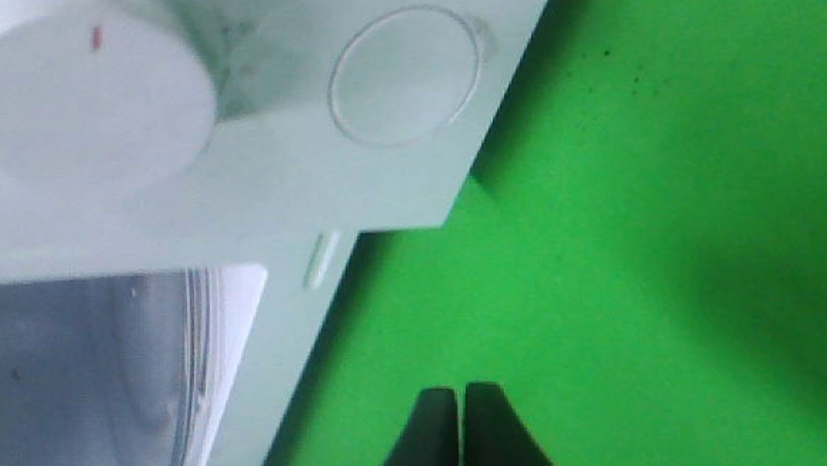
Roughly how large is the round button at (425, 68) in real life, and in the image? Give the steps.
Actual span ≈ 3.0 cm
Edges: (331, 106), (476, 48)
Span in pixels = √((476 - 331)² + (106 - 48)²) = 156 px
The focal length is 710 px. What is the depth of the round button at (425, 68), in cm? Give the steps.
Depth = focal length · actual span / span in pixels = 710 · 3.0 / 156 = 13.7 cm
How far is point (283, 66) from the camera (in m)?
0.125
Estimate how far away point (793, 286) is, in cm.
12.6
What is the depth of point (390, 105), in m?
0.140
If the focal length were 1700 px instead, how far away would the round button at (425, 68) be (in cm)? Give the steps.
Depth = focal length · actual span / span in pixels = 1700 · 3.0 / 156 = 32.7 cm
